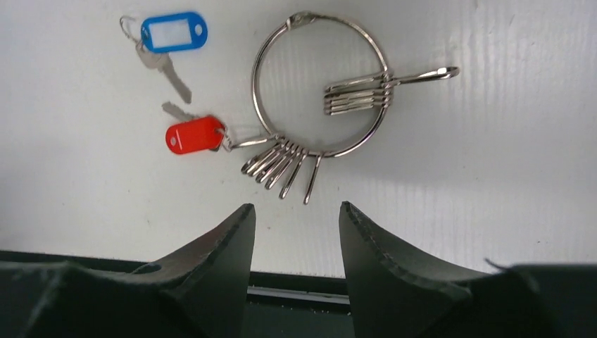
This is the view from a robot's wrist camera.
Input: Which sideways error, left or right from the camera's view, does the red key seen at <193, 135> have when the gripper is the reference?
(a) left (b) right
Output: a
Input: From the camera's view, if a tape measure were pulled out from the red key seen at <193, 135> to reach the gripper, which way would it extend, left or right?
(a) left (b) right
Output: b
